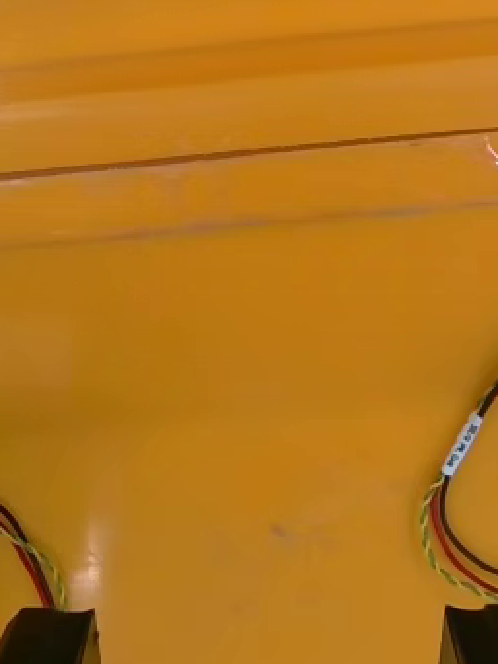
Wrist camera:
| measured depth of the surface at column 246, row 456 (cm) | 26.8 |
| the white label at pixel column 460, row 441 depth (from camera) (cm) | 26.0 |
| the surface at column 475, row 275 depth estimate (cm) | 23.9 |
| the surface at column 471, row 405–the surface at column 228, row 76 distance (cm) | 14.6 |
